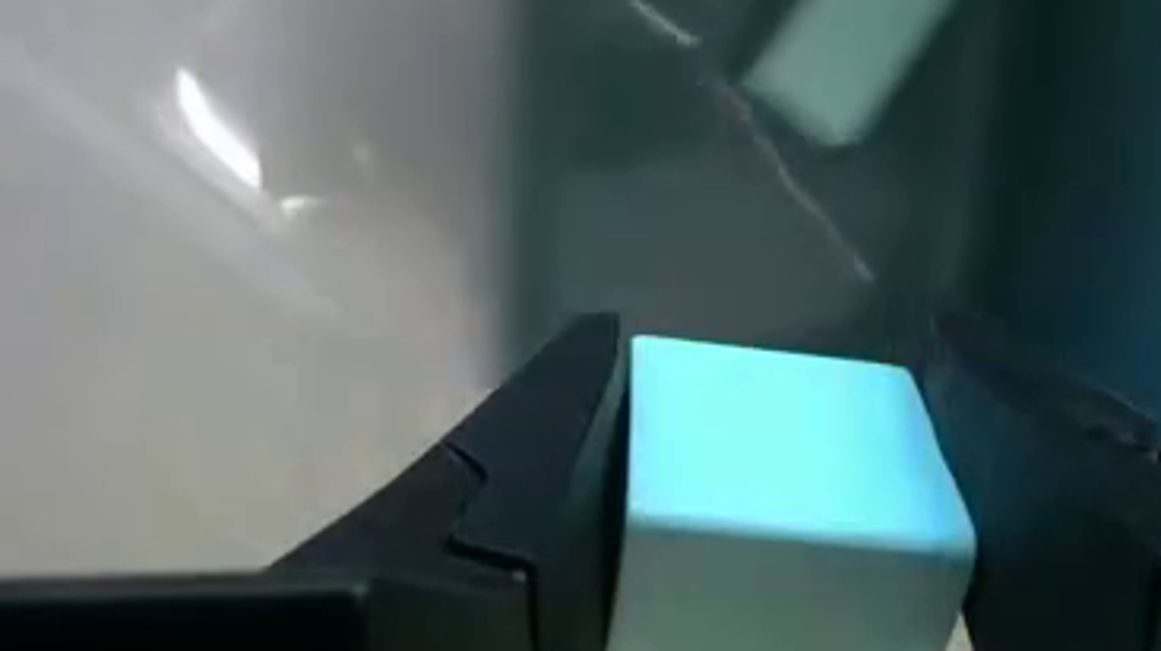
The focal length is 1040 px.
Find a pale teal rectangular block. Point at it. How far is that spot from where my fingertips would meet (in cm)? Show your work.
Where the fingertips would meet: at (795, 365), depth ≈ 10.9 cm
Pale teal rectangular block: at (782, 491), depth ≈ 8.5 cm
Forward = object depth - fingertip depth = 8.5 - 10.9 = -2.4 cm
Right of the fingertips ≈ -0.3 cm
Down from the fingertips ≈ 0.6 cm
Distance = sqrt(forward^2 + right^2 + down^2) = sqrt((-2.4)^2 + (-0.3)^2 + 0.6^2) = 2.5 cm
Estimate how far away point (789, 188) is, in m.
0.258
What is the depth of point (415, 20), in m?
0.237
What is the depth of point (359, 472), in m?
0.250
